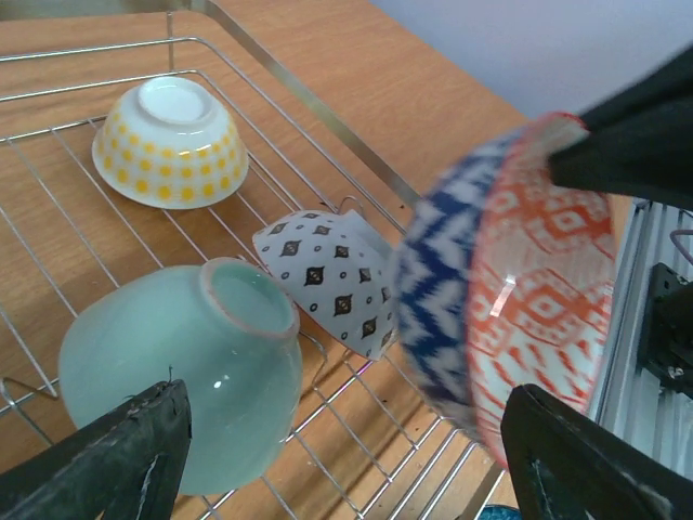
[request] Which way, and how far, should the hand shift sideways to be centered on the bowl at (169, 151)? Reply in plain English.
[reply] Roughly 130 millimetres left.
[request] What's the depth of the bowl at (169, 151) in this frame? Reply in plain English.
[reply] It's about 306 millimetres away.
[request] From the gripper's perspective, how far above or below its aim is the bowl at (169, 151)? Reply in plain English.
[reply] Just 7 millimetres up.
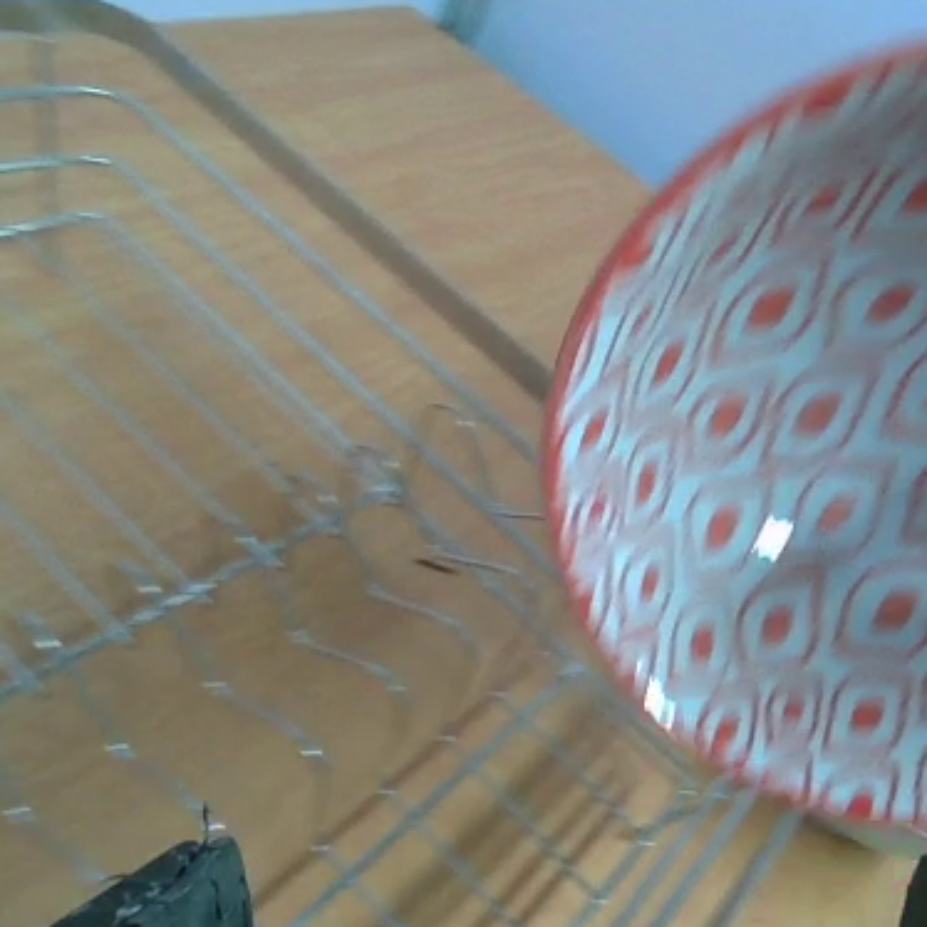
[request] Which way, and how far, should the hand shift sideways to be centered on the dish rack at (164, 551)? Reply in plain English.
[reply] Roughly 158 millimetres left.
[request] What's the depth of the dish rack at (164, 551) in this frame? Reply in plain English.
[reply] It's about 368 millimetres away.
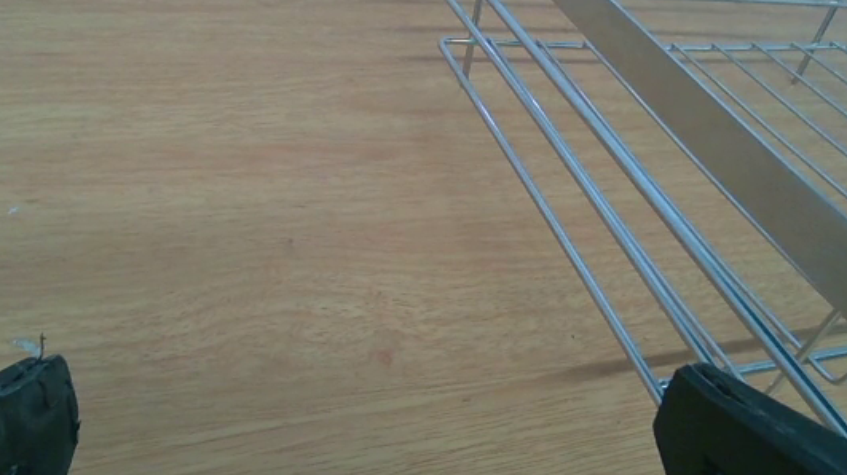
[request] Which way, and how far, should the hand shift sideways to be centered on the dish rack at (804, 204)? Reply in plain English.
[reply] Roughly 85 millimetres right.
[request] What's the depth of the dish rack at (804, 204) in this frame? Reply in plain English.
[reply] It's about 120 millimetres away.
